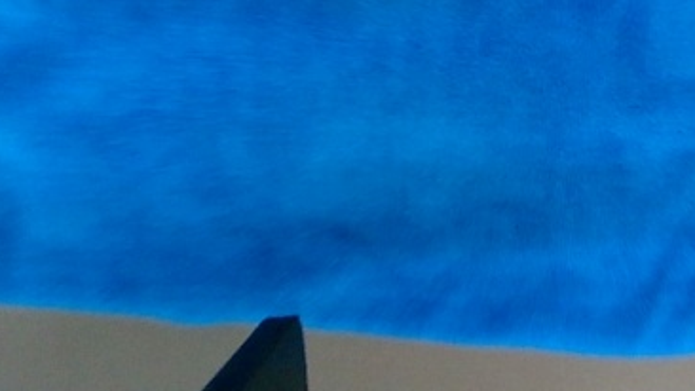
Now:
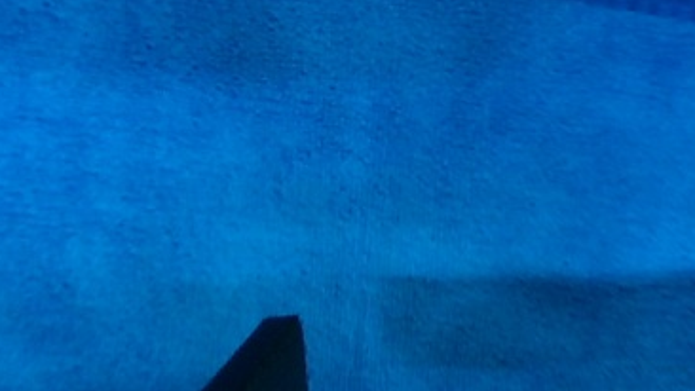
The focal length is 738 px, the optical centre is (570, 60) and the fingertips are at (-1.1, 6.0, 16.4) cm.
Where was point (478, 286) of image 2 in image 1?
[477, 154]
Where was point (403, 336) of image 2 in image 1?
[431, 188]
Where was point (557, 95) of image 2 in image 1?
[520, 30]
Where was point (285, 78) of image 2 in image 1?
[351, 26]
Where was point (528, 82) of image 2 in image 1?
[502, 23]
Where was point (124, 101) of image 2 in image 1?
[252, 44]
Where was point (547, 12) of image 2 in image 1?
out of view
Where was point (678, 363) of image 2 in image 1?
[606, 199]
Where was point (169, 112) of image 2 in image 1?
[280, 50]
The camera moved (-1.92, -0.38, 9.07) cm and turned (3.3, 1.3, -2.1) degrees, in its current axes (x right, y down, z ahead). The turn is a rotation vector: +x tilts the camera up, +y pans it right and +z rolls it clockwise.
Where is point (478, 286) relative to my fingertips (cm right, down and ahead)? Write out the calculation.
Match in image 1: (477, 154)
Lens distortion: small
Corrected for the turn = (477, 154) rotated by (-3.3, -1.3, 2.1) degrees = (455, 194)
Shift in y = 194 - 286 = -92 px
Pixels from centre = 194 - 60 = 134 px
Depth = (focal length · move down - pixels from centre · move ahead) / shift = (738 · (-0.38) - 134 · 9.07) / (-92) = (-280.44 - 1215.38) / (-92) = -1495.82 / (-92) = 16.3 cm
Right of the camera = (x - centre x) · depth / focal length = (478 - 570) · 16.3 / 738 = -2.0 cm
Down from the camera = (y - centre y) · depth / focal length = (286 - 60) · 16.3 / 738 = 5.0 cm
Offset = (right, down, depth) - fingertips = (-2.0, 5.0, 16.3) - (-1.1, 6.0, 16.4) = (-0.9, -1.0, -0.1) cm
Between the fingers? yes
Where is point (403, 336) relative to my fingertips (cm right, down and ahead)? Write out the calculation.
Match in image 1: (431, 188)
Lens distortion: small
Corrected for the turn = (431, 188) rotated by (-3.3, -1.3, 2.1) degrees = (406, 227)
Shift in y = 227 - 336 = -109 px
Pixels from centre = 227 - 60 = 167 px
Depth = (focal length · move down - pixels from centre · move ahead) / shift = (738 · (-0.38) - 167 · 9.07) / (-109) = (-280.44 - 1514.69) / (-109) = -1795.13 / (-109) = 16.5 cm
Right of the camera = (x - centre x) · depth / focal length = (403 - 570) · 16.5 / 738 = -3.7 cm
Down from the camera = (y - centre y) · depth / focal length = (336 - 60) · 16.5 / 738 = 6.2 cm
Offset = (right, down, depth) - fingertips = (-3.7, 6.2, 16.5) - (-1.1, 6.0, 16.4) = (-2.6, 0.2, 0.1) cm
Between the fingers? maybe
